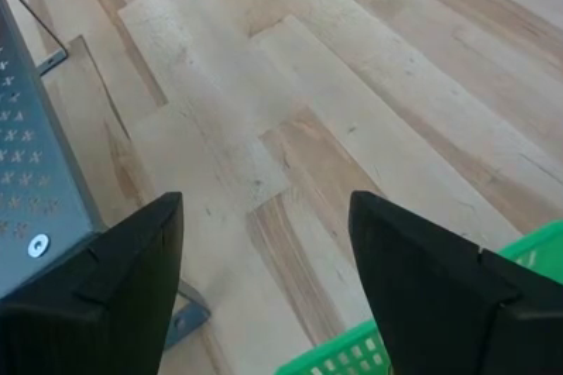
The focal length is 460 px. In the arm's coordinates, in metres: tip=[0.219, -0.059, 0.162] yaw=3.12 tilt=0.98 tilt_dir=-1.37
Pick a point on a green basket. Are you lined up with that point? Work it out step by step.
Green basket: at (559, 251)
Where the gripper would land if it went straight down: (349, 338)
Gap right in the image ≈ 0.101 m
Gap up in the image ≈ 0.022 m
Image right, in the arm's axes = (cos(yaw), sin(yaw)) = (cos(3.12), sin(3.12)) = (-1.000, 0.022)
Image up, in the arm's axes = (-sin(yaw), cos(yaw)) = (-0.022, -1.000)
Move = gap right · image right + gap up · image up = 0.101 · (-1.000, 0.022) + 0.022 · (-0.022, -1.000) = (-0.101, -0.020) m
New position = tip + move = (0.219, -0.059) + (-0.101, -0.020) = (0.118, -0.079) m
Distance to move = √((-0.101)² + (-0.020)²) = 0.103 m
Lined up (within 0.02 m)? 0.103 ≥ 0.02, so no
